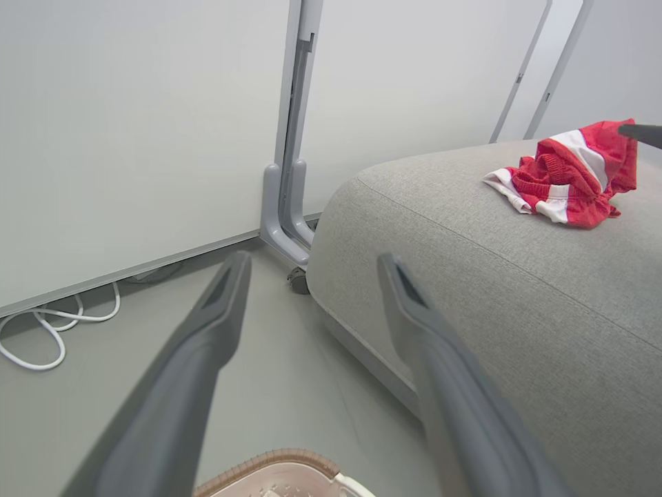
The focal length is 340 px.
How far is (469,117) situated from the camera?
1.203 meters

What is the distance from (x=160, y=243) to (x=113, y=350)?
0.203 meters

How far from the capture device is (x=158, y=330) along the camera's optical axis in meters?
0.608

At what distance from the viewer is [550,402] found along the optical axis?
322 millimetres

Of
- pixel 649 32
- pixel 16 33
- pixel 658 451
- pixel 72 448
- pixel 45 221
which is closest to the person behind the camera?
pixel 658 451

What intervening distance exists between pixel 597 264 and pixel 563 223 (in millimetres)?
69

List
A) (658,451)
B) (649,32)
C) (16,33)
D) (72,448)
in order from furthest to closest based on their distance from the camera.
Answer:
(649,32)
(72,448)
(16,33)
(658,451)

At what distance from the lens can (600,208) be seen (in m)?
0.396

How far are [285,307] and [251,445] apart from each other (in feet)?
0.920

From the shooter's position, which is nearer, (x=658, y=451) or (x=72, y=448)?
(x=658, y=451)

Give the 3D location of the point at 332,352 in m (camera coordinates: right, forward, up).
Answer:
(0.004, 0.638, -0.196)

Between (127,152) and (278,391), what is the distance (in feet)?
1.484

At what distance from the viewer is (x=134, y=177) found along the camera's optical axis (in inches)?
21.18

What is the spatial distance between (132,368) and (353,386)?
36.6 cm

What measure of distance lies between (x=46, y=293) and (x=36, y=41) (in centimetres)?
37.9

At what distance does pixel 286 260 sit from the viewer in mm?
828

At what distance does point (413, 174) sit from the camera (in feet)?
1.598

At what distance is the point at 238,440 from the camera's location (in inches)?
18.84

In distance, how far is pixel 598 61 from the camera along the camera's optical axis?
1.068 m

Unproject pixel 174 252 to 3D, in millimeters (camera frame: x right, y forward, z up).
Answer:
(-315, 669, -9)

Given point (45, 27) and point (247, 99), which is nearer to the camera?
point (45, 27)

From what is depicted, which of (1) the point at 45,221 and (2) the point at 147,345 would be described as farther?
(2) the point at 147,345

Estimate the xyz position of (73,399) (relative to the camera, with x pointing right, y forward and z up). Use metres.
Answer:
(-0.380, 0.480, -0.223)
